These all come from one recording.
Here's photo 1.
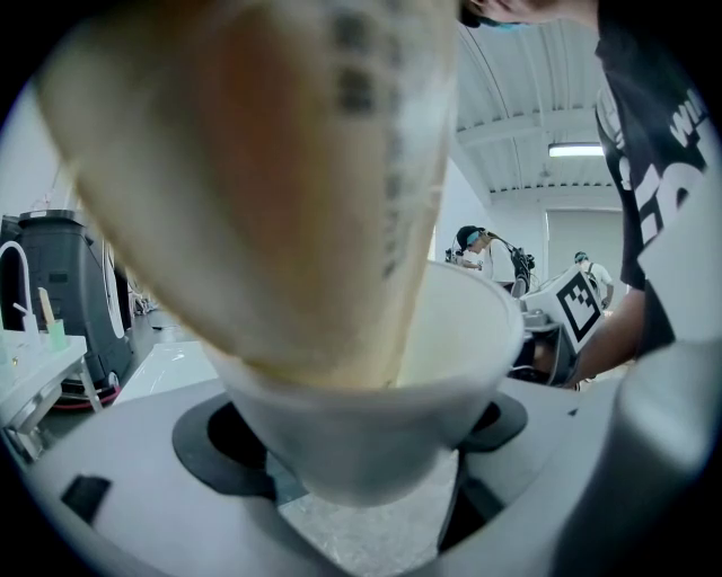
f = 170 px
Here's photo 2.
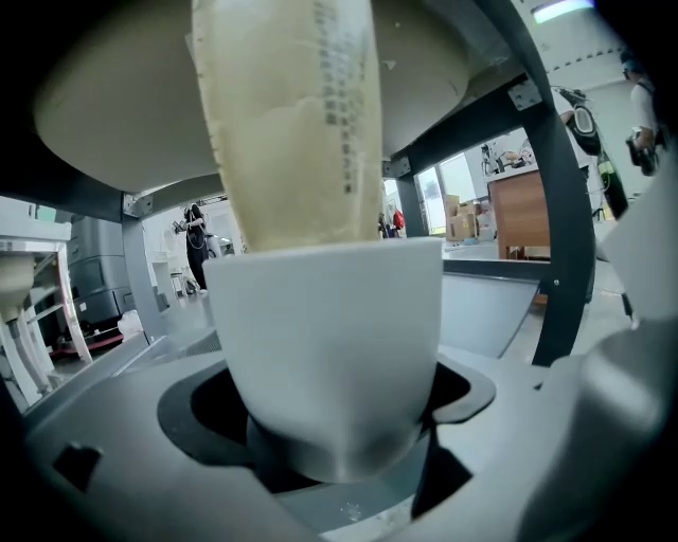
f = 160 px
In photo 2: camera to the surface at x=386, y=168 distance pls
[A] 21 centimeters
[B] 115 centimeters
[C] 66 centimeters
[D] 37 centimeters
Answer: D
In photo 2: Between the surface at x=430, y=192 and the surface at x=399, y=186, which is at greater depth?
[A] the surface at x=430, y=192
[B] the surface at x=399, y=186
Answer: A
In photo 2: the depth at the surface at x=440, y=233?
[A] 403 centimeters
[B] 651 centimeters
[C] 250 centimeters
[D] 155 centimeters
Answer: A
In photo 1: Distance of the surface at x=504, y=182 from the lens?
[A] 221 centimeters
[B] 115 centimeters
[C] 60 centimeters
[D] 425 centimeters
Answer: A
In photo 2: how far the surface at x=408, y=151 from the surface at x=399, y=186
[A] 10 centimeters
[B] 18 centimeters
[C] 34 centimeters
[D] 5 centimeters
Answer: A
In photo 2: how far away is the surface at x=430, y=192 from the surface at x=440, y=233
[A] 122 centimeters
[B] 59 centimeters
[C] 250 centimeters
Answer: A
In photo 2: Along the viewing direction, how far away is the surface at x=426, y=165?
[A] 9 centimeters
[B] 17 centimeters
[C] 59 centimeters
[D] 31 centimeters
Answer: D
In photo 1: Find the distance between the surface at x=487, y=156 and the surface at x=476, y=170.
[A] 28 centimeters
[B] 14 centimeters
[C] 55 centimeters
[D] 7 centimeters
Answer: A
